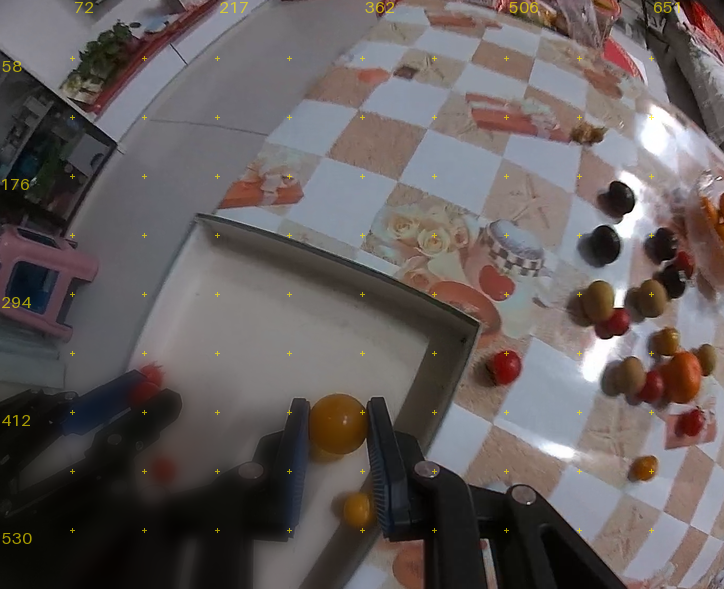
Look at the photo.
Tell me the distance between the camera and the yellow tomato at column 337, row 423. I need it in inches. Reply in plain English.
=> The distance from the camera to the yellow tomato at column 337, row 423 is 4 inches.
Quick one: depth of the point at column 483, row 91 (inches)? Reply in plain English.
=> In this image, the depth of the point at column 483, row 91 is roughly 10 inches.
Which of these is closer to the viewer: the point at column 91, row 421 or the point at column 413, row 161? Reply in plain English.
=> The point at column 91, row 421 and the point at column 413, row 161 differ in depth, and the closer of them is the point at column 91, row 421.
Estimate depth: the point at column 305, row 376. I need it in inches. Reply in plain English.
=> The distance between the lens and the point at column 305, row 376 is 8 inches.
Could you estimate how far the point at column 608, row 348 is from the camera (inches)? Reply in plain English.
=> In this image, the depth of the point at column 608, row 348 is roughly 7 inches.
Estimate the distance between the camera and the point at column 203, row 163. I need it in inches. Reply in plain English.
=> In this image, the depth of the point at column 203, row 163 is roughly 41 inches.
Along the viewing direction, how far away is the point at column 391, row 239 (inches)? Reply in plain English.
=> The camera's distance to the point at column 391, row 239 comes out to 9 inches.
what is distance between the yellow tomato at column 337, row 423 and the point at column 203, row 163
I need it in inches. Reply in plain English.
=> The direct distance between the yellow tomato at column 337, row 423 and the point at column 203, row 163 works out to 48 inches.
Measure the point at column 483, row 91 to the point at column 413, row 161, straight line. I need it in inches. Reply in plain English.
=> The direct distance between the point at column 483, row 91 and the point at column 413, row 161 works out to 5 inches.
